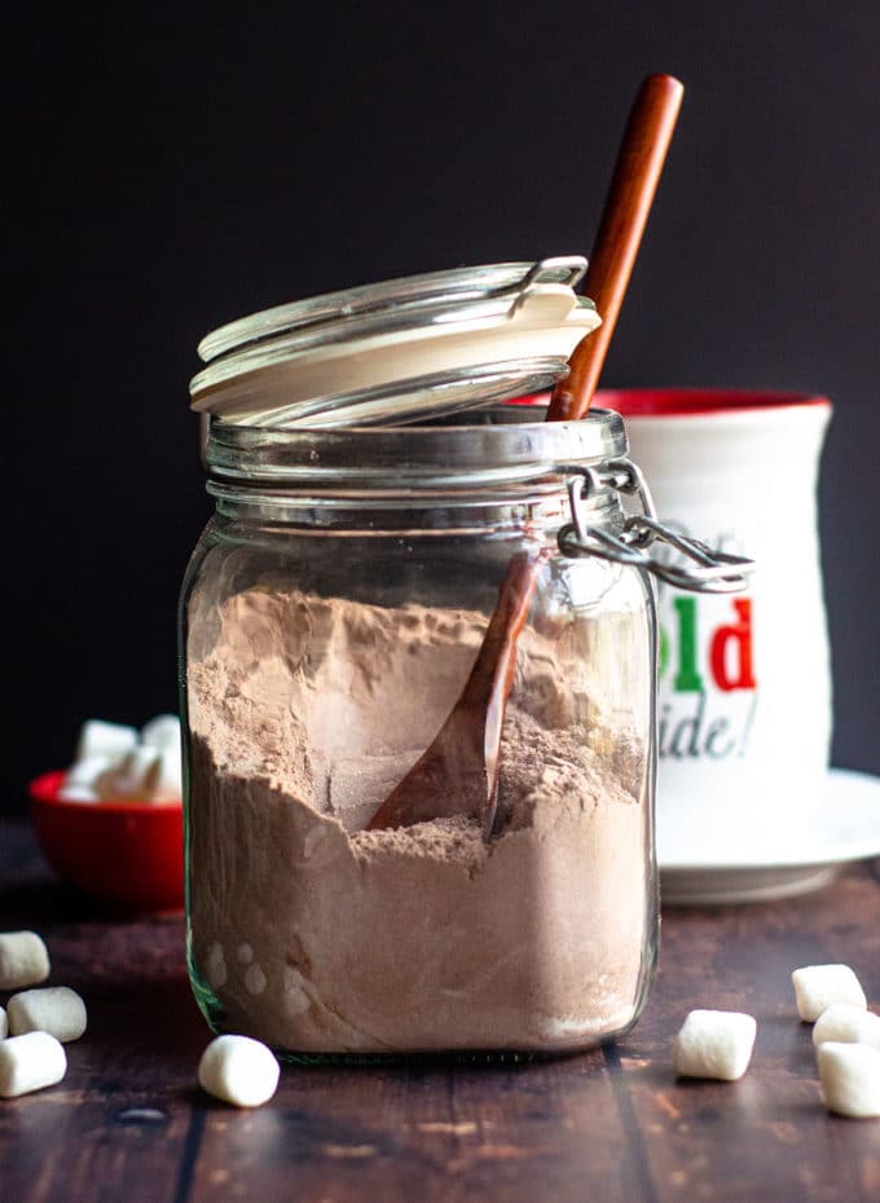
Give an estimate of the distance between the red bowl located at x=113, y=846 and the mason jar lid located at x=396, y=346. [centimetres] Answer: ~21 cm
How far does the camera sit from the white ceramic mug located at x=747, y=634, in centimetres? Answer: ~75 cm
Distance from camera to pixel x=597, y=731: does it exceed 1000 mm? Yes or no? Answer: No
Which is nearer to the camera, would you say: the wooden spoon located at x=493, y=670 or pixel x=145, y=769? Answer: The wooden spoon located at x=493, y=670
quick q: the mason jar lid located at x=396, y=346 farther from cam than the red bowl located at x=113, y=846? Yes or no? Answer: No
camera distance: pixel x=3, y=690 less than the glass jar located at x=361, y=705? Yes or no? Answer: No
